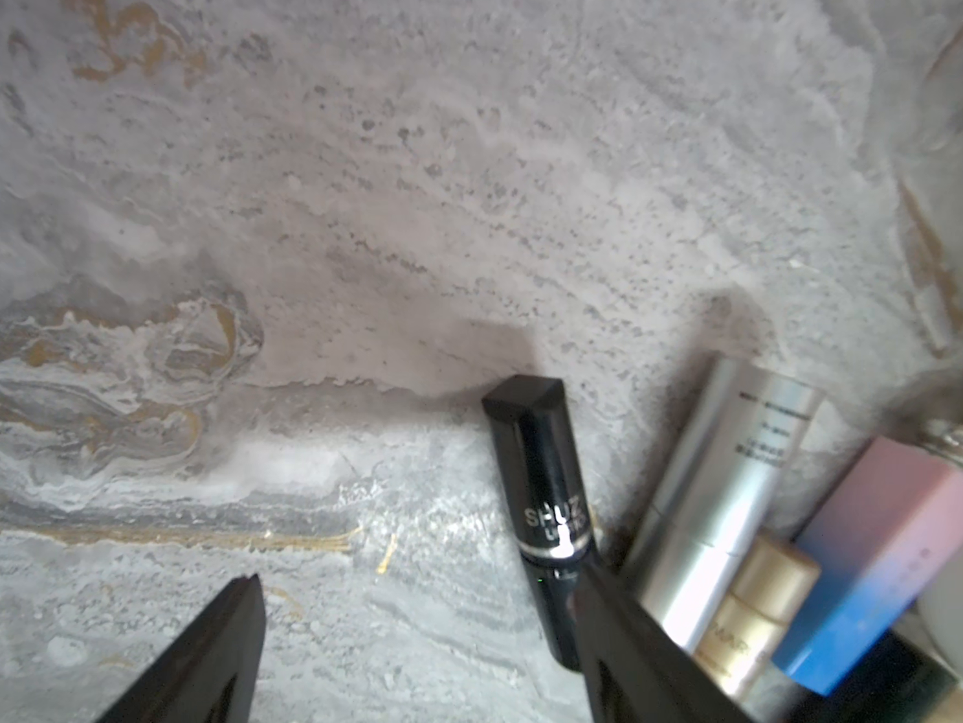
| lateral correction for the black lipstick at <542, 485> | right |
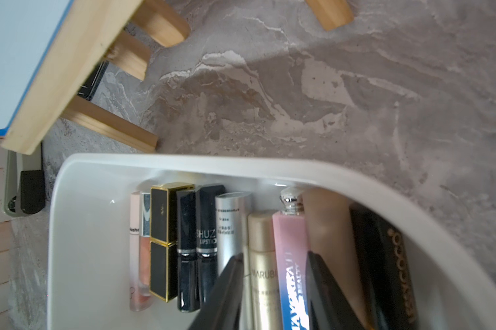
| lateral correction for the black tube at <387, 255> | right |
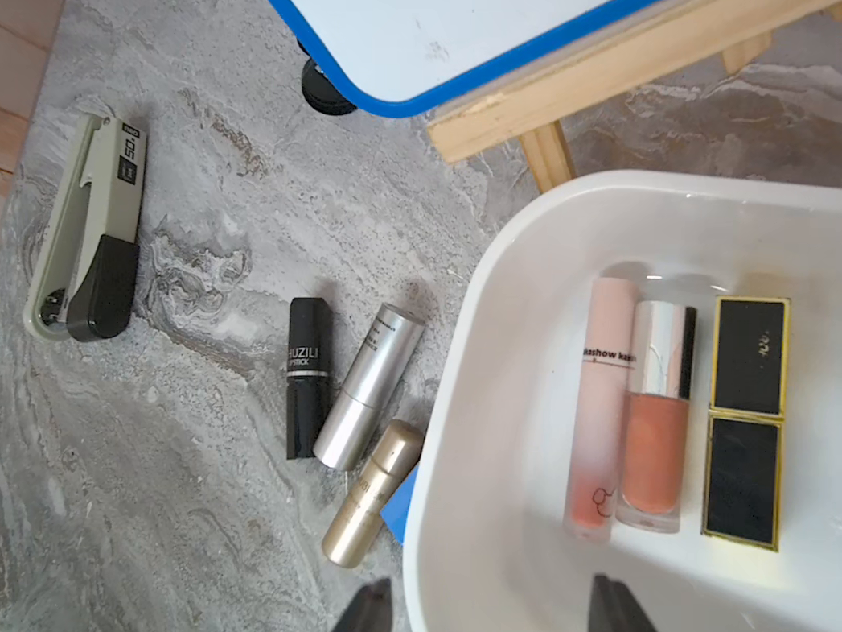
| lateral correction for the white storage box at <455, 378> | left |
